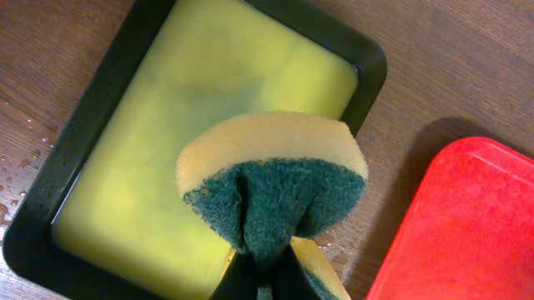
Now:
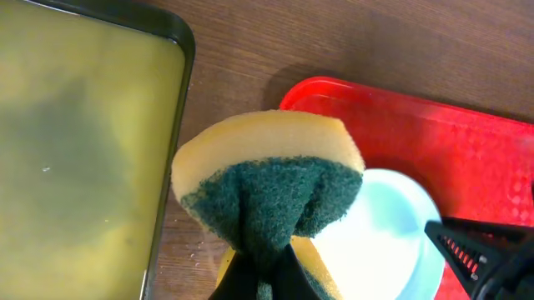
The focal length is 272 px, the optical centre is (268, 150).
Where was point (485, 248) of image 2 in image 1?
out of view
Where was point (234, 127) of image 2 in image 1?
moved
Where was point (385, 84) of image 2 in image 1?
out of view
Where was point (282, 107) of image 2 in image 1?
[434, 157]
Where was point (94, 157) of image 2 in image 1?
hidden
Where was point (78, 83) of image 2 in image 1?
[257, 81]
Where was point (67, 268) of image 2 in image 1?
[192, 243]
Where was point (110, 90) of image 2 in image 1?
[281, 95]
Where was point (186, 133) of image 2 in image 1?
hidden
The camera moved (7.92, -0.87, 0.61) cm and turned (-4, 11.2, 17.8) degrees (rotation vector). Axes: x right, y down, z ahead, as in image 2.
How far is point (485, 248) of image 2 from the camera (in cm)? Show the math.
Match in image 1: out of view, so can't triangulate
Depth by eye ≈ 24.2 cm
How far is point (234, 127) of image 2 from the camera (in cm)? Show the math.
Match in image 1: it moved, so can't triangulate
Depth by eye ≈ 6.8 cm
